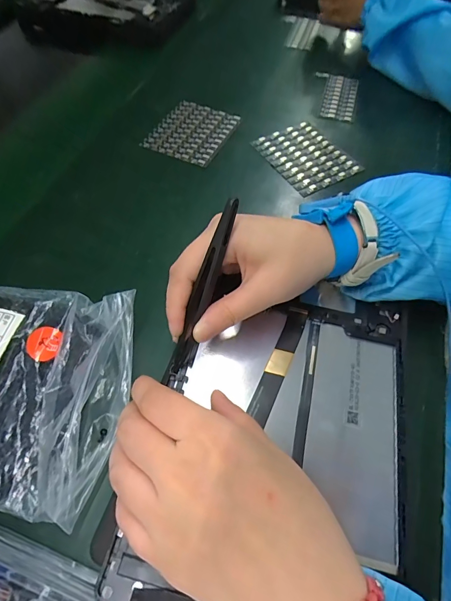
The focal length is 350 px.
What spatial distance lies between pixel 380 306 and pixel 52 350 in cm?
23.7

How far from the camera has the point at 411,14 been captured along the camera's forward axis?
396 millimetres

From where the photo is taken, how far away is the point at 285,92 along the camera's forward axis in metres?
0.457

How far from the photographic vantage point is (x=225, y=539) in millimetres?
138

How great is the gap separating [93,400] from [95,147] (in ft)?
0.947

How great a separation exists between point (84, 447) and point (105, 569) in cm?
7.0

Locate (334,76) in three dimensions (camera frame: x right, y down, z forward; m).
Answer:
(0.144, -0.296, 0.464)

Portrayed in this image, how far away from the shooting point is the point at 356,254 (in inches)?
8.95

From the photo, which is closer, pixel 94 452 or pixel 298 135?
pixel 94 452

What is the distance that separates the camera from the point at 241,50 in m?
0.493

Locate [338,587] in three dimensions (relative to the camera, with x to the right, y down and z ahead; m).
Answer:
(0.042, 0.106, 0.130)

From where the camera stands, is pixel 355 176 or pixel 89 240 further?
pixel 355 176

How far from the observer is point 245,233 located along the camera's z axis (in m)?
0.202

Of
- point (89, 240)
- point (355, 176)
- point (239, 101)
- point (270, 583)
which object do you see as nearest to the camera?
point (270, 583)

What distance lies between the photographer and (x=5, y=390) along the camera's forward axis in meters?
0.229

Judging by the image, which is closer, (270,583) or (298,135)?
(270,583)

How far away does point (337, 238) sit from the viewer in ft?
0.729

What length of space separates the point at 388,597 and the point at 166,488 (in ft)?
0.376

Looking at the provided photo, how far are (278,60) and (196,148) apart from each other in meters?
0.221

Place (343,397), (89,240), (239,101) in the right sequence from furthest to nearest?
(239,101) > (89,240) > (343,397)

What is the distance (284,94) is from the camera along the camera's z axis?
455mm

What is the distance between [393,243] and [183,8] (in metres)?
0.533

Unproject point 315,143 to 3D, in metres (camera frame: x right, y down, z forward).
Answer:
(0.101, -0.176, 0.393)
